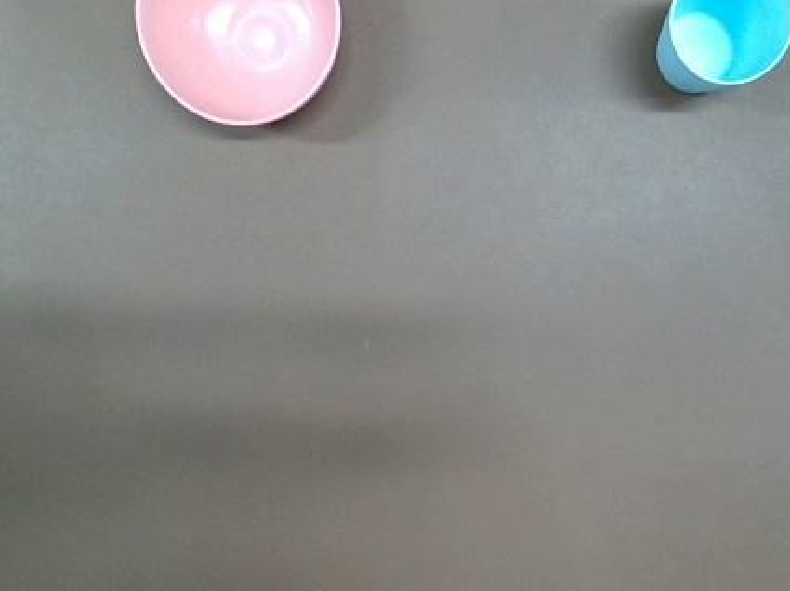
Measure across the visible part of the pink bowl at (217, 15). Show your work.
Real span: about 13.0 cm
Edge pixels: (136, 15), (339, 15)
Apparent span = 339 - 136 = 203 px
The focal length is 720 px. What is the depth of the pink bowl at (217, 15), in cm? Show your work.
Distance from the camera = focal length * real span / apparent span = 720 * 13.0 / 203 = 46.1 cm
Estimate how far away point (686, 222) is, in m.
0.529
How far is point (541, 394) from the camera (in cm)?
55.3
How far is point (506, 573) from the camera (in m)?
0.579
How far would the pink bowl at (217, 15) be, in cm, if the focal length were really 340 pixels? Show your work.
Distance from the camera = focal length * real span / apparent span = 340 * 13.0 / 203 = 21.8 cm
